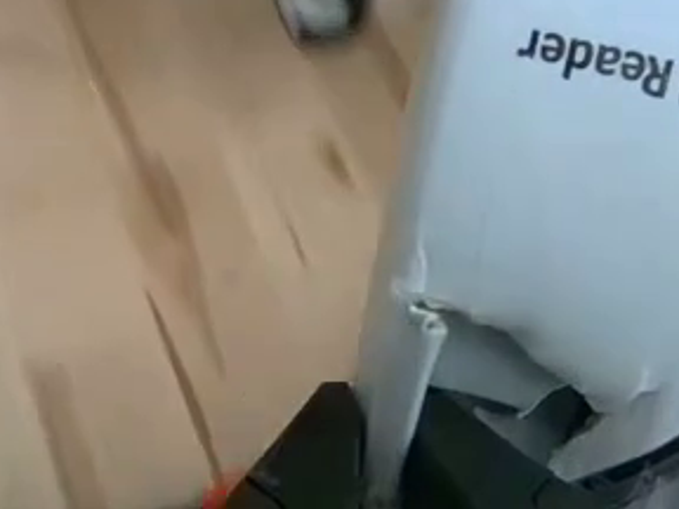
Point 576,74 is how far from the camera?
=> about 8.9cm
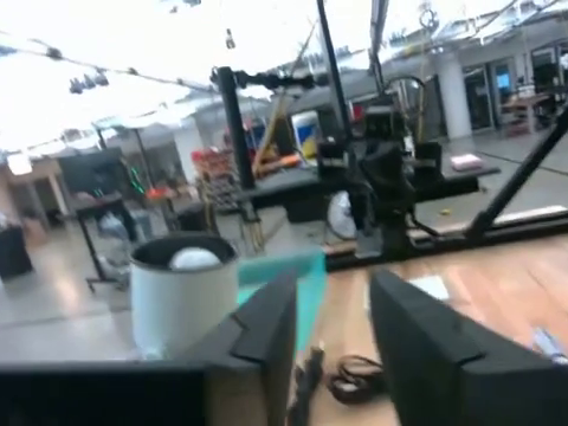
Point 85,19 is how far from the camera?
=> about 411.1cm
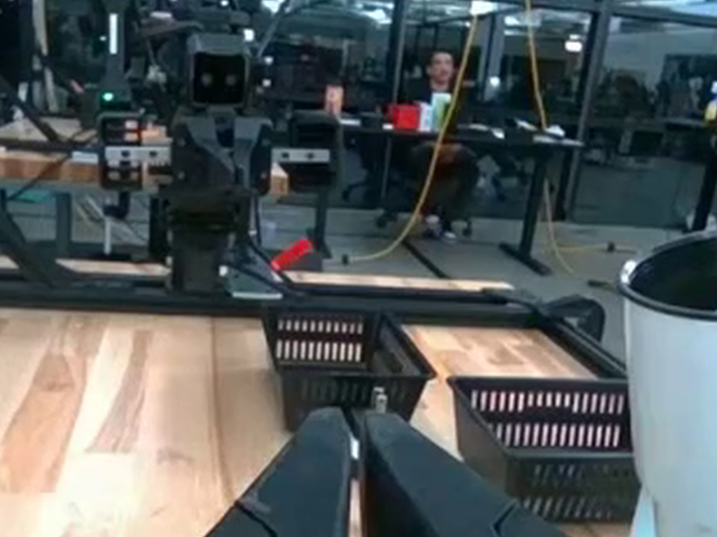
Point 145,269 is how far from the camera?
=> about 84.5cm
